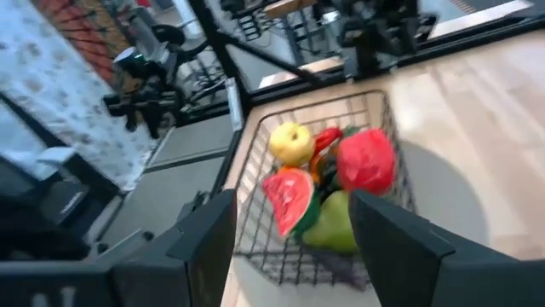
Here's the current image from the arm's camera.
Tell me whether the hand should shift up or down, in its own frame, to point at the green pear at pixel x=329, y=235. down
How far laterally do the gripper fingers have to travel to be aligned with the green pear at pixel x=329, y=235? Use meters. right by 0.070m
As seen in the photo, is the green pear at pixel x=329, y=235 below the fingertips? yep
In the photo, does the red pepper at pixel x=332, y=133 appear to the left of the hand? nope
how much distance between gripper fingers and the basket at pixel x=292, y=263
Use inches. 13.1in
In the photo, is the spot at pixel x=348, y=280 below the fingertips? yep
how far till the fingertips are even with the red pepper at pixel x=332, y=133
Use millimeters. 363mm
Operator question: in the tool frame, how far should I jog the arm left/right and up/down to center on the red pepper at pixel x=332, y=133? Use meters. right by 0.102m, then down by 0.080m
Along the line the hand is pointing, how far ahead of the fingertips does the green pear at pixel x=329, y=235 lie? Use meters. 0.195m
